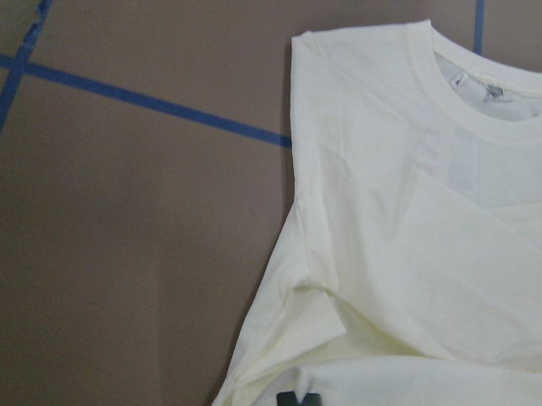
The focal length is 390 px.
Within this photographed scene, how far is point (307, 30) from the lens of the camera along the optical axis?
0.369m

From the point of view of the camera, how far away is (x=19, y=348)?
266 millimetres

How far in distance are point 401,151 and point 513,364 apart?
0.687 ft

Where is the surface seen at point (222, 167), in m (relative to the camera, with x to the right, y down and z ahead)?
(-0.040, -0.031, 0.323)

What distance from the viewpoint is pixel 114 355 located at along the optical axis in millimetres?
278

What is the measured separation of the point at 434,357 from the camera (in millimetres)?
324

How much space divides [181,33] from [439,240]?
29.0cm

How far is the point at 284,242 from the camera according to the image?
1.042 ft

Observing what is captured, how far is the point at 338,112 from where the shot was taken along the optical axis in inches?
14.05

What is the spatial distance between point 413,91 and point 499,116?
97mm

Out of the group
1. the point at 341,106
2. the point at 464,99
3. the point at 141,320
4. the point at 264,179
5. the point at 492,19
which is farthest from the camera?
the point at 492,19

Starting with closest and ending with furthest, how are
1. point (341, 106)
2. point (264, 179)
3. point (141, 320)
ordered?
point (141, 320), point (264, 179), point (341, 106)

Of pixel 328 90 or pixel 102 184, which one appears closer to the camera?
pixel 102 184

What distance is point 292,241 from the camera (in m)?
0.319

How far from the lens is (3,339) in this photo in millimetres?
265

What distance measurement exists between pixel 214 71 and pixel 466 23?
27.6 cm

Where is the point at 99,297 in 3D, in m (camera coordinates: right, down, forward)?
(-0.124, 0.066, 0.283)

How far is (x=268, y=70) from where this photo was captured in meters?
0.351

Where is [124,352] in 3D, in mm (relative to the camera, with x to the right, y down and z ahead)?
(-105, 105, 280)

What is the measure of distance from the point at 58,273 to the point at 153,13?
0.227 metres

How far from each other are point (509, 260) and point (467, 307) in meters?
0.066

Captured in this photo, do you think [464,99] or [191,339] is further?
[464,99]
